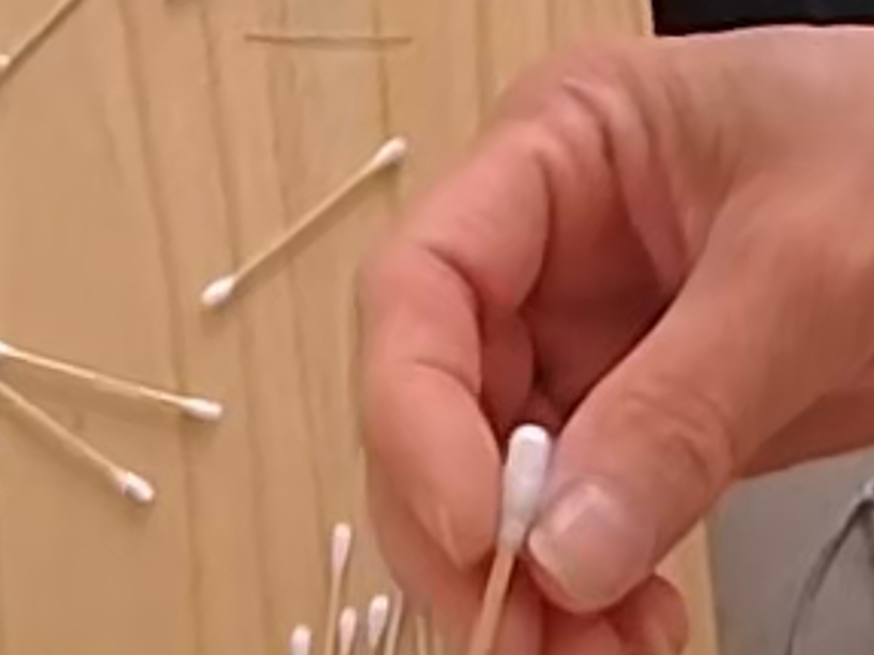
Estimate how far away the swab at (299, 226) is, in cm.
49.6
